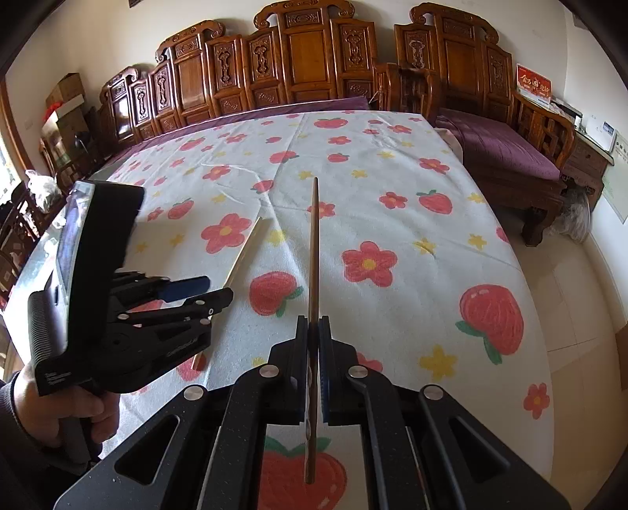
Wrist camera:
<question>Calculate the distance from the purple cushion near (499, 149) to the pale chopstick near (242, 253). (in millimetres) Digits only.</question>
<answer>868</answer>
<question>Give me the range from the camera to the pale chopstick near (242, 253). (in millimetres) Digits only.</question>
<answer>265</answer>
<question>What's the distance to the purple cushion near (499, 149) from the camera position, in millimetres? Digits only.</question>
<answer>572</answer>
